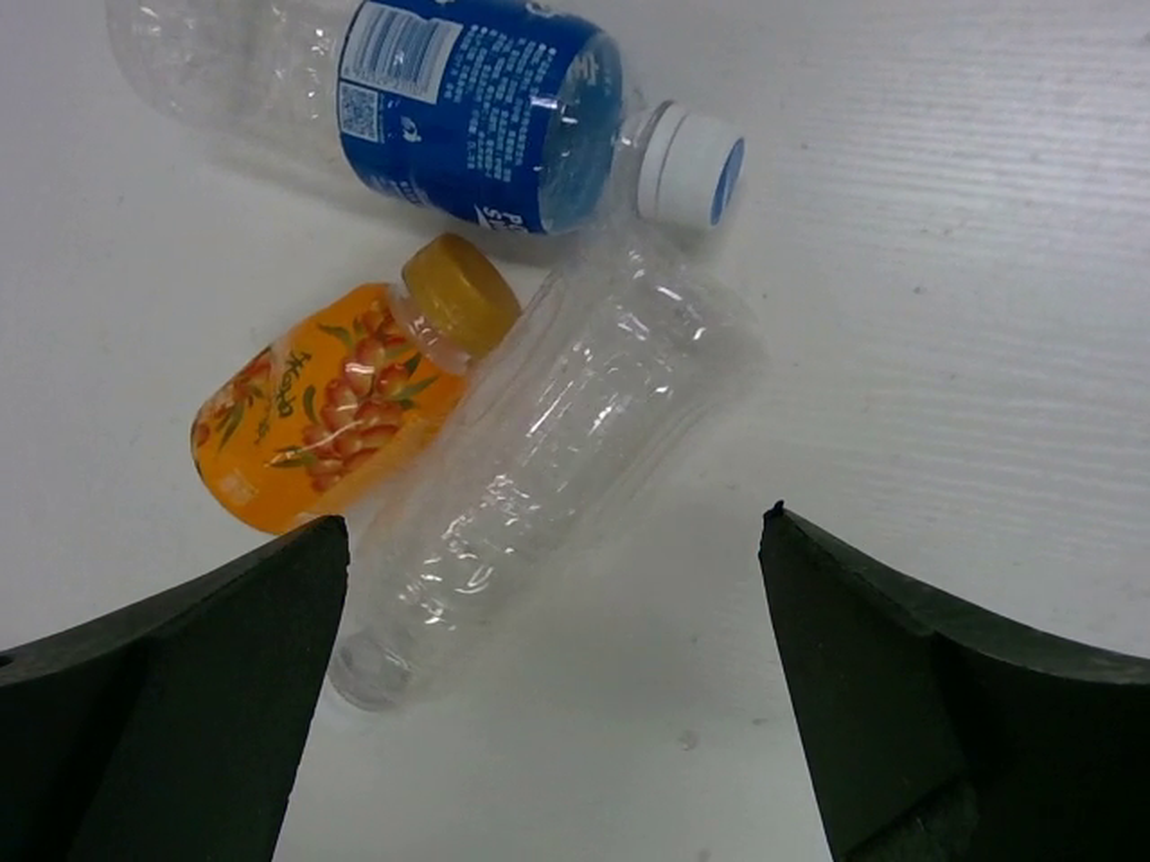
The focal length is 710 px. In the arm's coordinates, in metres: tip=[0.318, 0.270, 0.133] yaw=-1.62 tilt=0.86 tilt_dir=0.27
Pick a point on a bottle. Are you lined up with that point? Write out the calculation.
Bottle: at (336, 403)
Spot straight below the gripper: (667, 470)
Offset right in the image ≈ -0.092 m
Offset up in the image ≈ 0.025 m
Image right, in the arm's axes = (cos(yaw), sin(yaw)) = (cos(-1.62), sin(-1.62)) = (-0.049, -0.999)
Image up, in the arm's axes = (-sin(yaw), cos(yaw)) = (0.999, -0.049)
Move = offset right × image right + offset up × image up = -0.092 × (-0.049, -0.999) + 0.025 × (0.999, -0.049) = (0.029, 0.091) m
New position = tip + move = (0.318, 0.270) + (0.029, 0.091) = (0.347, 0.361) m
Length of the move = √(0.029² + 0.091²) = 0.096 m
Lined up (within 0.02 m)? 0.096 ≥ 0.02, so no
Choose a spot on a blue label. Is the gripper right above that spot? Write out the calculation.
Blue label: at (450, 81)
Spot straight below the gripper: (667, 470)
Offset right in the image ≈ -0.043 m
Offset up in the image ≈ 0.111 m
Image right, in the arm's axes = (cos(yaw), sin(yaw)) = (cos(-1.62), sin(-1.62)) = (-0.049, -0.999)
Image up, in the arm's axes = (-sin(yaw), cos(yaw)) = (0.999, -0.049)
Move = offset right × image right + offset up × image up = -0.043 × (-0.049, -0.999) + 0.111 × (0.999, -0.049) = (0.113, 0.038) m
New position = tip + move = (0.318, 0.270) + (0.113, 0.038) = (0.431, 0.308) m
Length of the move = √(0.113² + 0.038²) = 0.119 m
Lined up (within 0.02 m)? 0.119 ≥ 0.02, so no
